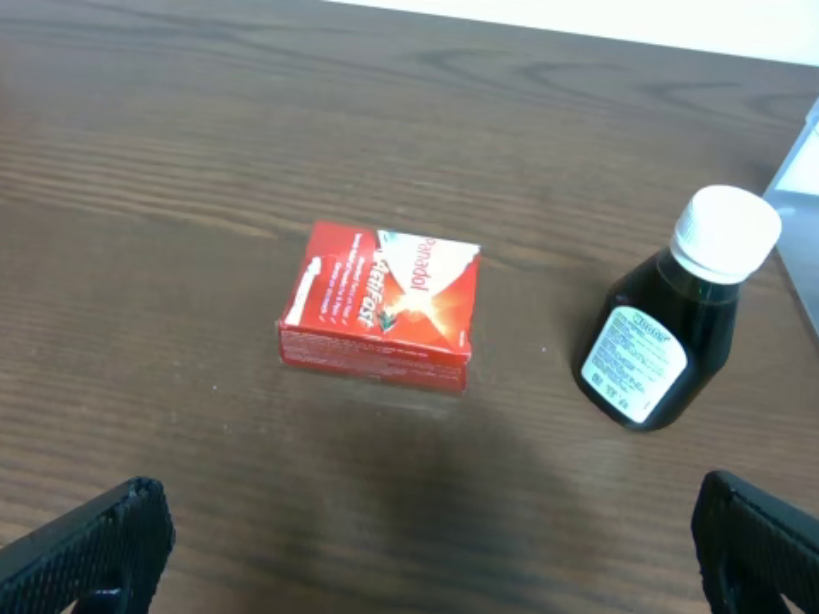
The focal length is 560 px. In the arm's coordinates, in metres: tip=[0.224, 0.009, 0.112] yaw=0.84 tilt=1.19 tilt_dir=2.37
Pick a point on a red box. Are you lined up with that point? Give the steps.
Red box: pixel (379, 306)
Where the gripper would land if lowered vertically: below the image
Gap right in the image ≈ -0.008 m
Gap up in the image ≈ 0.129 m
Image right, in the arm's axes = (cos(yaw), sin(yaw)) = (cos(0.84), sin(0.84)) = (0.667, 0.745)
Image up, in the arm's axes = (-sin(yaw), cos(yaw)) = (-0.745, 0.667)
Move = gap right × image right + gap up × image up = -0.008 × (0.667, 0.745) + 0.129 × (-0.745, 0.667) = (-0.101, 0.080) m
New position = tip + move = (0.224, 0.009) + (-0.101, 0.080) = (0.123, 0.089) m
Distance to move = √((-0.101)² + 0.080²) = 0.129 m
Lined up (within 0.02 m)? 0.129 ≥ 0.02, so no
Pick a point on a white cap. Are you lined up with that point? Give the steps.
White cap: pixel (726, 232)
Where the gripper would land if lowered vertically: below the image
Gap right in the image ≈ 0.103 m
Gap up in the image ≈ 0.101 m
Image right, in the arm's axes = (cos(yaw), sin(yaw)) = (cos(0.84), sin(0.84)) = (0.667, 0.745)
Image up, in the arm's axes = (-sin(yaw), cos(yaw)) = (-0.745, 0.667)
Move = gap right × image right + gap up × image up = 0.103 × (0.667, 0.745) + 0.101 × (-0.745, 0.667) = (-0.007, 0.144) m
New position = tip + move = (0.224, 0.009) + (-0.007, 0.144) = (0.217, 0.153) m
Distance to move = √((-0.007)² + 0.144²) = 0.144 m
Lined up (within 0.02 m)? 0.144 ≥ 0.02, so no
